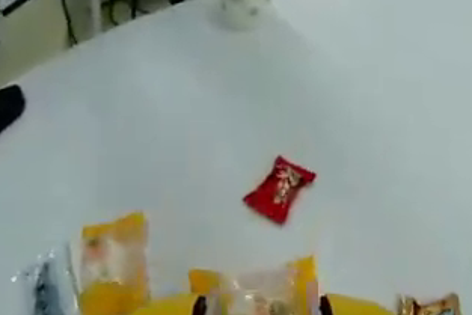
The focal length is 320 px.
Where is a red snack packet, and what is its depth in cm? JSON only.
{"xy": [279, 189], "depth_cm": 20.2}
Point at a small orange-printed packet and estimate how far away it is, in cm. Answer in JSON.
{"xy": [432, 314], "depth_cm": 14.6}
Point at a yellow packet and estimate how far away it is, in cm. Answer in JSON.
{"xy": [113, 263], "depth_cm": 16.6}
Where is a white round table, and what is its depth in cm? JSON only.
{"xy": [438, 77], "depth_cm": 27.6}
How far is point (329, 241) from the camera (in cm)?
18.9
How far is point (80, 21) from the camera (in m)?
2.085
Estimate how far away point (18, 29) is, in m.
2.291
